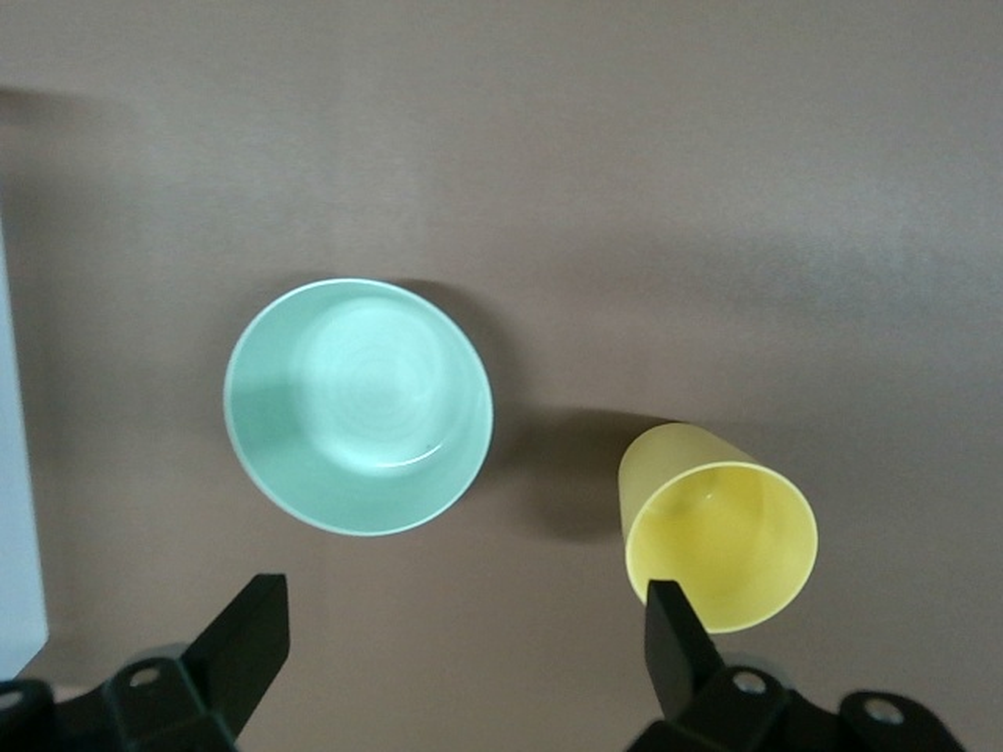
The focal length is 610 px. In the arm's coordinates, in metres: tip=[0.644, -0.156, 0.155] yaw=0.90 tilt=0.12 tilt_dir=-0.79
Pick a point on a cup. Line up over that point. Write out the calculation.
Cup: pixel (715, 524)
Going straight down, the gripper lands at: (490, 438)
Offset right in the image ≈ 0.113 m
Offset up in the image ≈ -0.042 m
Image right, in the arm's axes = (cos(yaw), sin(yaw)) = (cos(0.90), sin(0.90)) = (0.622, 0.783)
Image up, in the arm's axes = (-sin(yaw), cos(yaw)) = (-0.783, 0.622)
Move = offset right × image right + offset up × image up = 0.113 × (0.622, 0.783) + (-0.042) × (-0.783, 0.622) = (0.103, 0.062) m
New position = tip + move = (0.644, -0.156) + (0.103, 0.062) = (0.747, -0.094) m
Distance to move = √(0.103² + 0.062²) = 0.120 m
Lined up before moving (within 0.02 m)? 0.120 ≥ 0.02, so no
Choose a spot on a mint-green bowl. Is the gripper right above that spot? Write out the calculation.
Mint-green bowl: pixel (356, 390)
Going straight down, the gripper lands at: (490, 438)
Offset right in the image ≈ -0.069 m
Offset up in the image ≈ 0.027 m
Image right, in the arm's axes = (cos(yaw), sin(yaw)) = (cos(0.90), sin(0.90)) = (0.622, 0.783)
Image up, in the arm's axes = (-sin(yaw), cos(yaw)) = (-0.783, 0.622)
Move = offset right × image right + offset up × image up = -0.069 × (0.622, 0.783) + 0.027 × (-0.783, 0.622) = (-0.064, -0.037) m
New position = tip + move = (0.644, -0.156) + (-0.064, -0.037) = (0.580, -0.193) m
Distance to move = √((-0.064)² + (-0.037)²) = 0.074 m
Lined up (within 0.02 m)? 0.074 ≥ 0.02, so no
